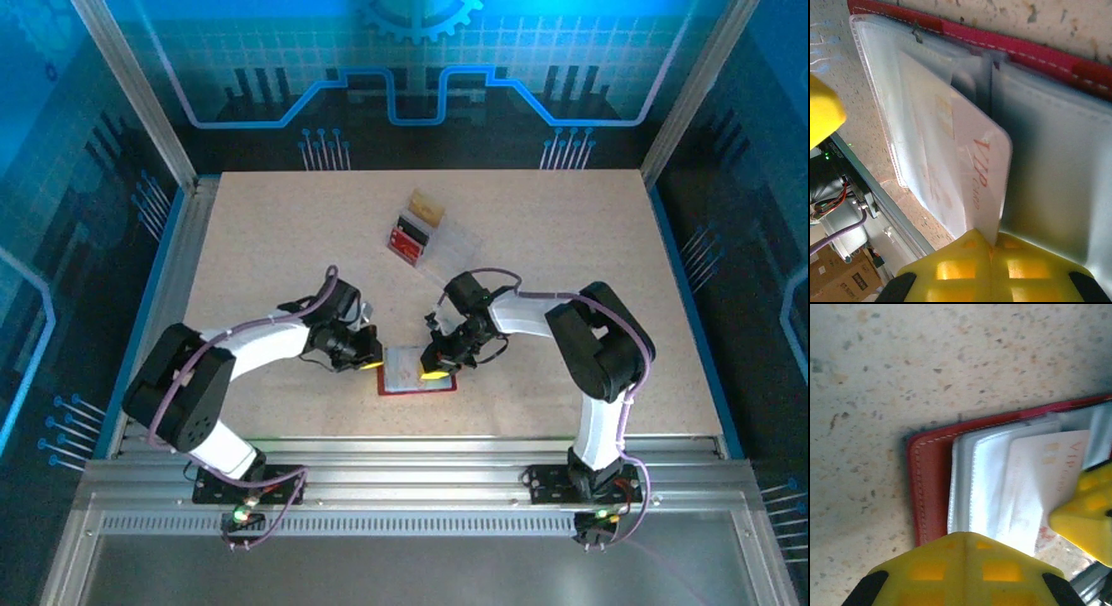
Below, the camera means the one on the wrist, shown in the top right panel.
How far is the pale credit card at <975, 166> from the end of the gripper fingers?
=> roughly 40 millimetres
